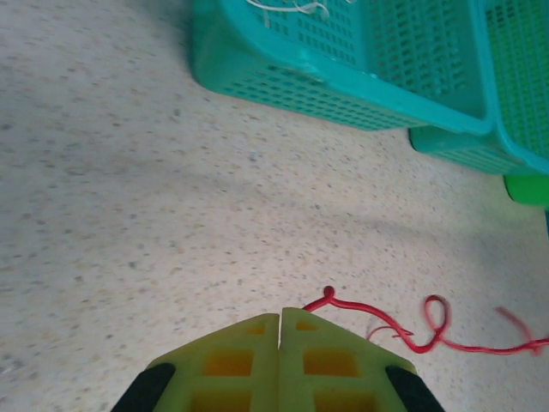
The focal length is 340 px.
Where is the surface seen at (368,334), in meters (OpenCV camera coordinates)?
(0.084, 0.115, 0.298)

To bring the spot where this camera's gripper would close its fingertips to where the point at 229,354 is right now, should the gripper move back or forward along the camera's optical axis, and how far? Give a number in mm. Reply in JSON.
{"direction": "back", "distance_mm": 22}

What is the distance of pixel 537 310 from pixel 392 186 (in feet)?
1.269

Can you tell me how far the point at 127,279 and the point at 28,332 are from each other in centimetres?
5.1

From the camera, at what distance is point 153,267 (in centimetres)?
20.2

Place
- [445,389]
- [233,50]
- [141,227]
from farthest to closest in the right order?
1. [445,389]
2. [141,227]
3. [233,50]

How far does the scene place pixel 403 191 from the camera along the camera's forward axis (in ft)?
1.202

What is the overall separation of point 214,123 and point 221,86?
0.028 metres

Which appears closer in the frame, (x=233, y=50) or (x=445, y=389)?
(x=233, y=50)

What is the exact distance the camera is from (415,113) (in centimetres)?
20.8

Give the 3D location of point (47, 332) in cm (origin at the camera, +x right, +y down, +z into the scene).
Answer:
(-11.4, 6.4, 16.6)

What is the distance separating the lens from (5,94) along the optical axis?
17.3 cm

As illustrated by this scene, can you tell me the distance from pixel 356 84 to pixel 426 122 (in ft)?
0.240

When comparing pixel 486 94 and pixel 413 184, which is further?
pixel 413 184

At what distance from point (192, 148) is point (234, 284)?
0.098 meters

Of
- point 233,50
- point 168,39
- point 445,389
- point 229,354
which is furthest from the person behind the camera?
point 445,389

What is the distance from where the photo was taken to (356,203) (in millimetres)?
318

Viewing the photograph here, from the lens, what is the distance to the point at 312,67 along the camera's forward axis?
0.157 metres

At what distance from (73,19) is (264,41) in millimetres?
136

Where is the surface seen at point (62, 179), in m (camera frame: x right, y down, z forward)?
(-0.116, -0.014, 0.181)

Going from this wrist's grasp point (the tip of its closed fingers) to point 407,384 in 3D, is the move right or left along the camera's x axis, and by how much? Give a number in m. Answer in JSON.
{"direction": "right", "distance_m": 0.022}

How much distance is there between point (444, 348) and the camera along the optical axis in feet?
1.187

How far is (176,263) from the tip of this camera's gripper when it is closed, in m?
0.133

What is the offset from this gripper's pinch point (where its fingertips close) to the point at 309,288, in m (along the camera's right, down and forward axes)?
(0.027, 0.033, 0.175)

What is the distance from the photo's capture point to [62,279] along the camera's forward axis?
0.570ft

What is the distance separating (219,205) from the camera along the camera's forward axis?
0.234 meters

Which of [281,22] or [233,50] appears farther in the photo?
[281,22]
